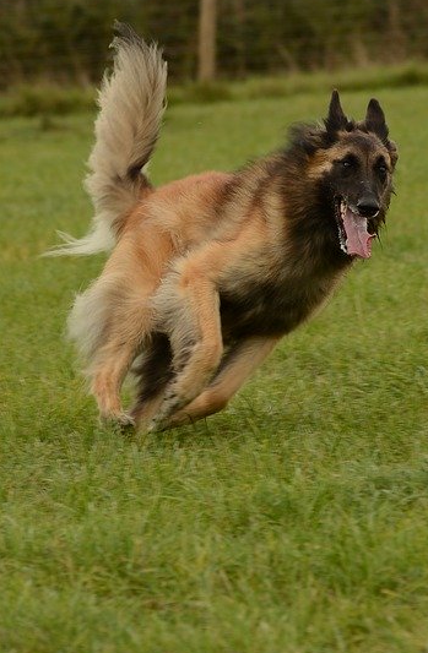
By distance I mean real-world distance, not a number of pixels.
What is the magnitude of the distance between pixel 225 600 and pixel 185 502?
5.14 feet

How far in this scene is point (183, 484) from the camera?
9.09 m

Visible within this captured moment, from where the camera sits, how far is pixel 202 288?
11126mm

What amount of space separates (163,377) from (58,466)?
197cm

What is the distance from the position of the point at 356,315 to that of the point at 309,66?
3178 cm

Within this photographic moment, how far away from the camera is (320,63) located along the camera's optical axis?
1846 inches

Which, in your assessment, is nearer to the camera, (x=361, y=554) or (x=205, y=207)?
(x=361, y=554)

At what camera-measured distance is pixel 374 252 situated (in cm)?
1870

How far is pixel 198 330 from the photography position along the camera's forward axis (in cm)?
1106

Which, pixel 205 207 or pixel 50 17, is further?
pixel 50 17

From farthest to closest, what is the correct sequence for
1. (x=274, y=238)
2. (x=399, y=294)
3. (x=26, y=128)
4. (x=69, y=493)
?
(x=26, y=128), (x=399, y=294), (x=274, y=238), (x=69, y=493)

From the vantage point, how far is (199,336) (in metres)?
11.1

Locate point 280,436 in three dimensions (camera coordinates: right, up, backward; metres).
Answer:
(0.26, -0.43, -10.67)

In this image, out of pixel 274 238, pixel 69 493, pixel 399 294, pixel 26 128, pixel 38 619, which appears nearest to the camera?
pixel 38 619

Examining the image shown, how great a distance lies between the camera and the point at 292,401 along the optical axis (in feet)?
39.7

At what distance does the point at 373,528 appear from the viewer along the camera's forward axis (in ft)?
26.1

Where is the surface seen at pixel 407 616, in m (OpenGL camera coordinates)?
(0.49, -0.73, -6.98)

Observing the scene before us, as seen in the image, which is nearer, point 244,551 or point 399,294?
point 244,551

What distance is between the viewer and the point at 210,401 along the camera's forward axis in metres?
11.2

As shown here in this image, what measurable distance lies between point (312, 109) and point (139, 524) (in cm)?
2941

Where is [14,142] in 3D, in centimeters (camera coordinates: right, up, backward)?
(-257, 237, -3561)

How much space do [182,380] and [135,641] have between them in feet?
13.9

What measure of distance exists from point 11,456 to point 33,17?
35.6 metres
